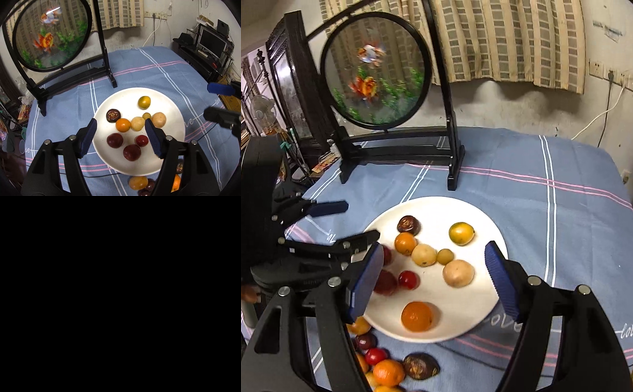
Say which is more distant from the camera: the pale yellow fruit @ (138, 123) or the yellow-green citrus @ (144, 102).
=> the yellow-green citrus
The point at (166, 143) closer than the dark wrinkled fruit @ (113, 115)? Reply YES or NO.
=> YES
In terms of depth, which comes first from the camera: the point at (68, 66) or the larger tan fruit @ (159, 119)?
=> the larger tan fruit @ (159, 119)
